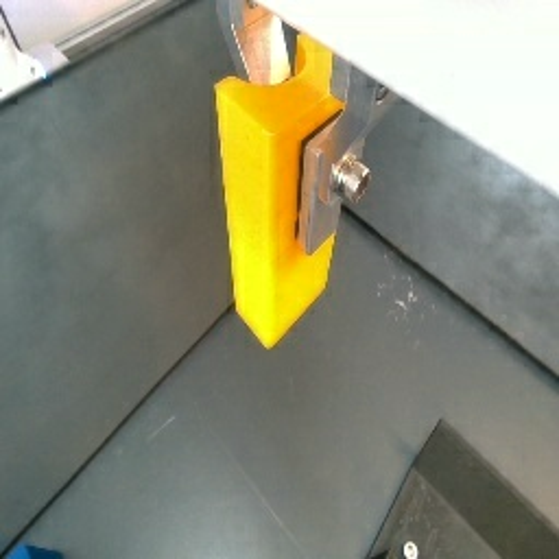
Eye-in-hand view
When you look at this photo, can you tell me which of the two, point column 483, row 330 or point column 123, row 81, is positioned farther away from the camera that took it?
point column 483, row 330
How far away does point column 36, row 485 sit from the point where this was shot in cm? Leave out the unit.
27.5
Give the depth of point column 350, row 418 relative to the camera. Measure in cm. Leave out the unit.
31.7
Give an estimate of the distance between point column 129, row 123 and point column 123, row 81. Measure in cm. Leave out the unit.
2.7
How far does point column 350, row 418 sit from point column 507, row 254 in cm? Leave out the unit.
20.2
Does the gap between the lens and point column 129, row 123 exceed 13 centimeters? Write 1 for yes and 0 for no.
1
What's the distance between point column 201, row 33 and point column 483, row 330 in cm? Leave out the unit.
36.7
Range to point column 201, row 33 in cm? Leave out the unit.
33.7
